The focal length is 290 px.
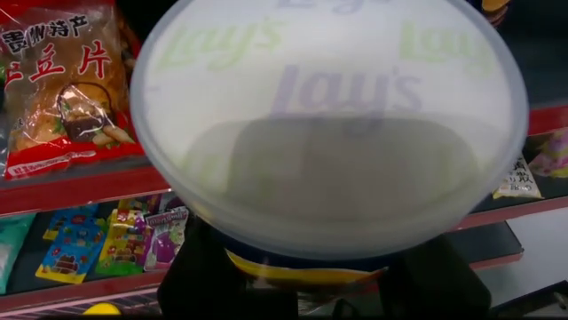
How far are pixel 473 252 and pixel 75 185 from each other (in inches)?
49.71

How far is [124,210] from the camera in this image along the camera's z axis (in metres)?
0.764

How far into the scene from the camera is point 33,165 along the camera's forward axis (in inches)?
14.14

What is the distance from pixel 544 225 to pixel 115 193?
1536 millimetres

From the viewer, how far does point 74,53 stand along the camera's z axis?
0.356 m

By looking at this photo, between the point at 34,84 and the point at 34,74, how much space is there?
0.044ft

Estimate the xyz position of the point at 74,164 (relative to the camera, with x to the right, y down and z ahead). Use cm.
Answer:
(-26.1, -0.1, 36.0)

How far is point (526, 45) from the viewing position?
47.6 cm

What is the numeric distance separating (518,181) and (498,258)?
0.460 metres

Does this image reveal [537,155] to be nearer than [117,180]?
No

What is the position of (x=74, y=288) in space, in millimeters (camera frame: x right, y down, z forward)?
(-500, 295, 686)

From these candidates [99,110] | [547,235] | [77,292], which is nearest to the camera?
[99,110]

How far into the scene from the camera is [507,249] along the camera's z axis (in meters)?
1.105

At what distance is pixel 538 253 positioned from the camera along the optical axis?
113.3 centimetres

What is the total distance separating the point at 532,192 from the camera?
30.80 inches

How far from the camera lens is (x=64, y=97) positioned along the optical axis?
0.347 m

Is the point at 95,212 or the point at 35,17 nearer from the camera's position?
the point at 35,17
